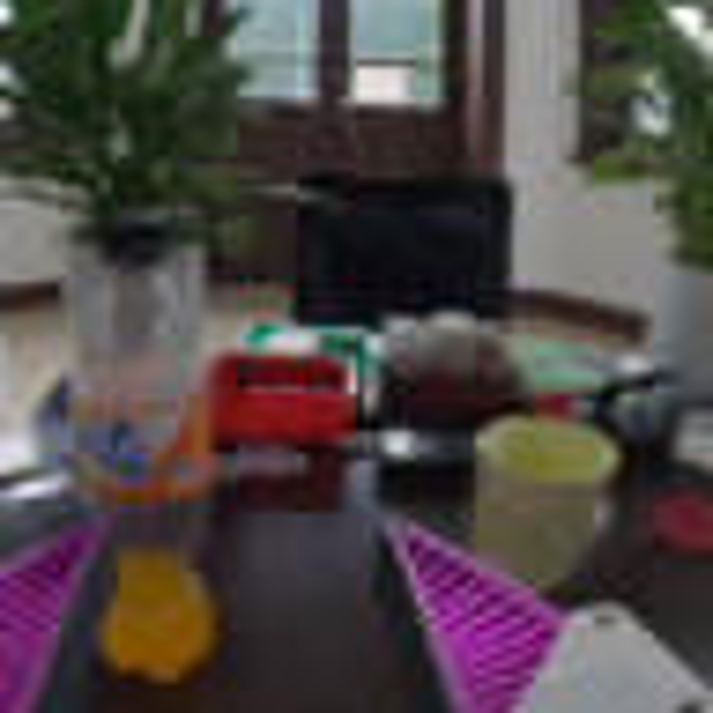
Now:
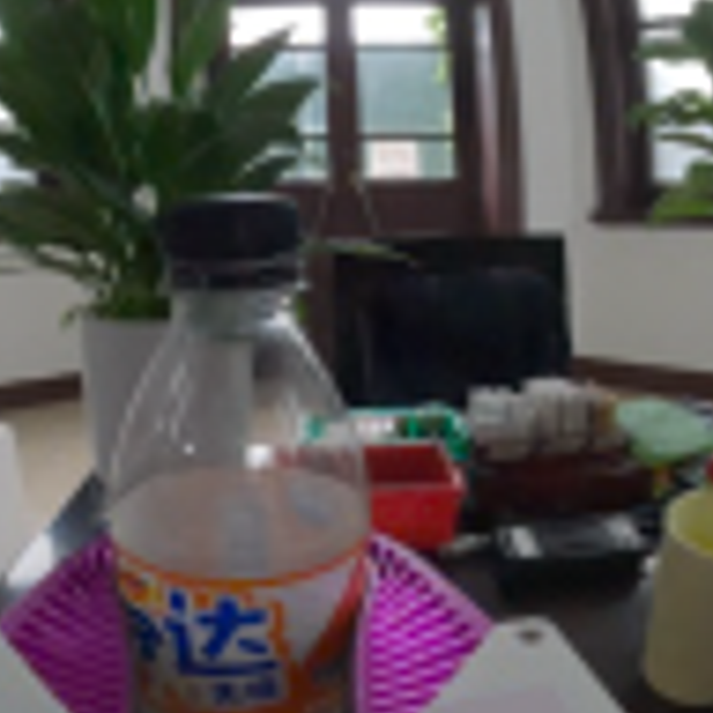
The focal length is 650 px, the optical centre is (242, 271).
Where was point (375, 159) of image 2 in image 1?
[361, 84]
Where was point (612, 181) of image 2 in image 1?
[592, 126]
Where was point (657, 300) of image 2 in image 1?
[629, 244]
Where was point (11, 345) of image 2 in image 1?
[6, 253]
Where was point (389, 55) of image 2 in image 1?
out of view
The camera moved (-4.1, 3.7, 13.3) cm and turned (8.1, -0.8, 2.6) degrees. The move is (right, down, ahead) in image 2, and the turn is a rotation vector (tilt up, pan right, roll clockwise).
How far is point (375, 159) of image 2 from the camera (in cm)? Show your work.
In image 1: (361, 84)
Lens distortion: too large to triangulate
Estimated depth ≈ 366.5 cm
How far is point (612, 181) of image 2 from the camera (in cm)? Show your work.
In image 1: (592, 126)
Lens distortion: too large to triangulate
Estimated depth ≈ 308.9 cm
